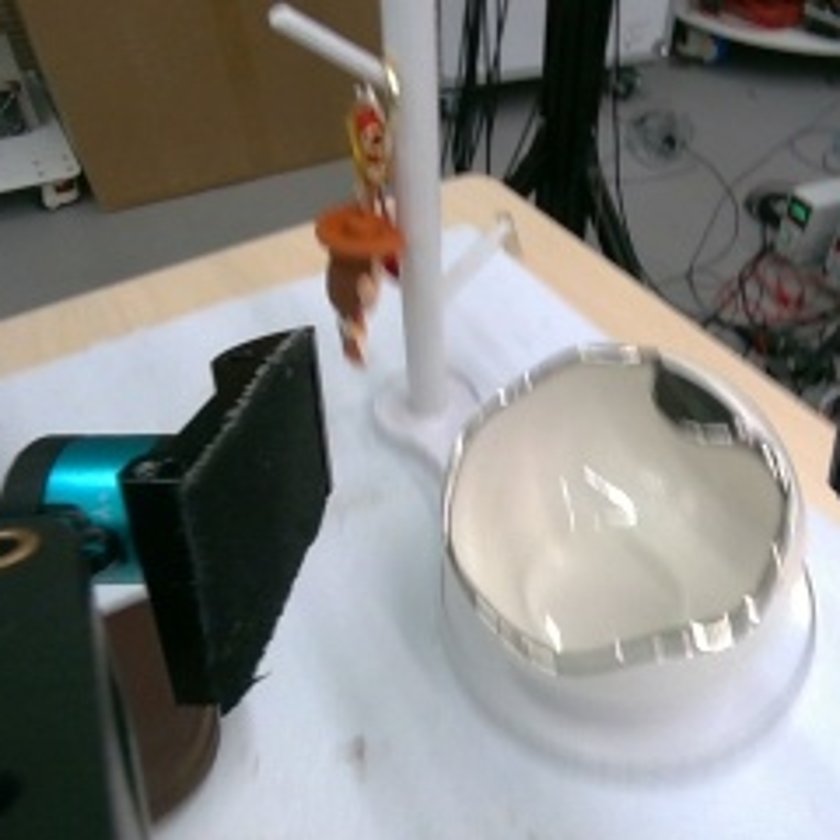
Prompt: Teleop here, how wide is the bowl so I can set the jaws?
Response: 0.119 metres

